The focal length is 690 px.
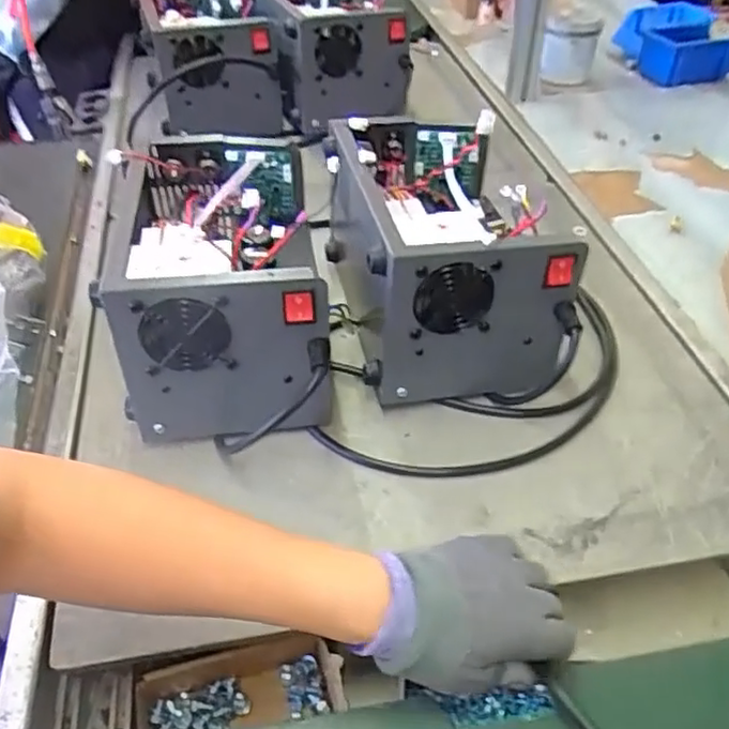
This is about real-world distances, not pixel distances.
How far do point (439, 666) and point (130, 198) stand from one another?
2.296 ft

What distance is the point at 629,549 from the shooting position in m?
0.54

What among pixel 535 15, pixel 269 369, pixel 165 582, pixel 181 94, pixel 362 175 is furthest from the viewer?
pixel 535 15

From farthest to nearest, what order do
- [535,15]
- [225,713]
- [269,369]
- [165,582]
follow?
[535,15]
[269,369]
[225,713]
[165,582]

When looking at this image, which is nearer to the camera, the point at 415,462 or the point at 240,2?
the point at 415,462

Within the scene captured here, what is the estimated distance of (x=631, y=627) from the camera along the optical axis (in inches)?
22.21

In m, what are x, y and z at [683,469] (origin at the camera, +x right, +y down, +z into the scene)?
(0.276, 0.091, 0.591)

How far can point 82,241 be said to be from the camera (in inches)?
34.12

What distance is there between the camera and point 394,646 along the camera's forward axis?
15.67 inches

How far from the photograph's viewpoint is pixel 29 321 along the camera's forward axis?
0.70 meters

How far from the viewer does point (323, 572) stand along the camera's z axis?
1.325 ft

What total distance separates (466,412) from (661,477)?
0.589ft

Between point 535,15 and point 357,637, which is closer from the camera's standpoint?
point 357,637

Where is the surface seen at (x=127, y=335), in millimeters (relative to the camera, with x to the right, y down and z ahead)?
(-184, -22, 541)

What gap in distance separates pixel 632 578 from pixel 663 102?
86.0cm

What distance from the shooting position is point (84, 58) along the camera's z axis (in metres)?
1.41

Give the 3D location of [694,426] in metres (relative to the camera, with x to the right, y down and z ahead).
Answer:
(0.302, 0.057, 0.627)

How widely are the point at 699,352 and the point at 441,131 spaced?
35.7 centimetres

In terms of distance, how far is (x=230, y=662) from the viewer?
20.27 inches

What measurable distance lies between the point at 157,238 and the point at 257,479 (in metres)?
0.22

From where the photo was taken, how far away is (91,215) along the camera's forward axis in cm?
90.2

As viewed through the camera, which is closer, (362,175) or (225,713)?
(225,713)

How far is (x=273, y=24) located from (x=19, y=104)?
67.9cm
